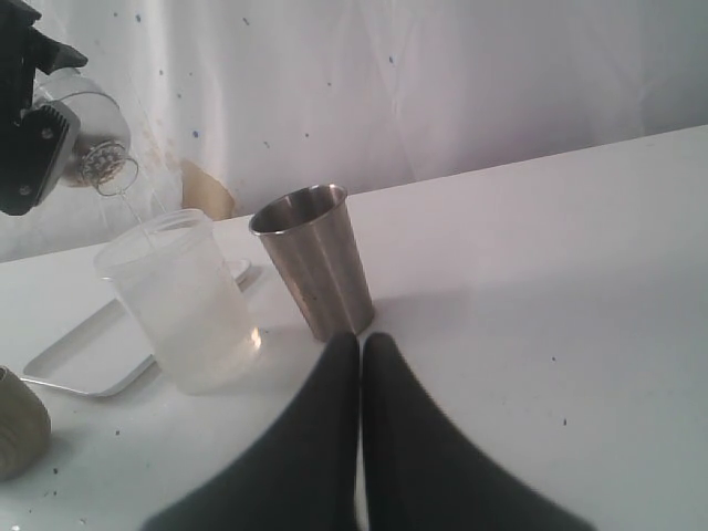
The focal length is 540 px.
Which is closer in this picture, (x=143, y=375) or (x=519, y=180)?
(x=143, y=375)

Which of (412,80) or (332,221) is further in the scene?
(412,80)

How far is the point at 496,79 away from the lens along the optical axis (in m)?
0.724

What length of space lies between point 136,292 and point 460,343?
24.9 centimetres

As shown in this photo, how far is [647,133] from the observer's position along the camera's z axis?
71.4 cm

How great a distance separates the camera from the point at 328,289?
1.490 feet

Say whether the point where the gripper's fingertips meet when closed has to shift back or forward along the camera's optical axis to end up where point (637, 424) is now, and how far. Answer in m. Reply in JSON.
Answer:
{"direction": "forward", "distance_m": 0.193}

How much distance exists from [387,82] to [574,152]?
0.264 metres

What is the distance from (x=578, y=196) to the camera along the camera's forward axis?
1.904 feet

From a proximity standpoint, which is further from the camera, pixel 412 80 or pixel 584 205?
pixel 412 80

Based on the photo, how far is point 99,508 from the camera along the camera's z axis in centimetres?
39.5

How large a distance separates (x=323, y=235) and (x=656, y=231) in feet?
0.952

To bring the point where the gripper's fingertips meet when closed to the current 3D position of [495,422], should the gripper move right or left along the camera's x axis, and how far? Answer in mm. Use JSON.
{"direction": "right", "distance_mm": 88}

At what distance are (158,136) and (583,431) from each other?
788 mm

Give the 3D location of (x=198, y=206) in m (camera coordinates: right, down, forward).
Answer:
(-0.268, -0.061, 0.947)

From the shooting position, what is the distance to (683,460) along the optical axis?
28.5cm

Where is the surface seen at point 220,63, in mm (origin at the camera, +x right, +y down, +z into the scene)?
(-195, -262, 808)

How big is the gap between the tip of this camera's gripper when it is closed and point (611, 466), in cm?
24.0

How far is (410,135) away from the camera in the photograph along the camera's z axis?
791 mm

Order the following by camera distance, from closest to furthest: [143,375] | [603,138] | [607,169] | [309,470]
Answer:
1. [309,470]
2. [143,375]
3. [607,169]
4. [603,138]

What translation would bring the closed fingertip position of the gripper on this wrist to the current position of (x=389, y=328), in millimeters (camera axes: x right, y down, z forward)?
(31, 42, 356)

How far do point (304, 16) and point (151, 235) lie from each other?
42.1 centimetres

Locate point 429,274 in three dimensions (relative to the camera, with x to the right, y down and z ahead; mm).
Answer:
(75, 33, 535)

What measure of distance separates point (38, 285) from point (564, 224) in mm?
811

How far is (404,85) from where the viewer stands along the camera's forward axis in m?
0.757

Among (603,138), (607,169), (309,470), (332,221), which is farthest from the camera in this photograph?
(603,138)

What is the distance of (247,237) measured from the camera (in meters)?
0.792
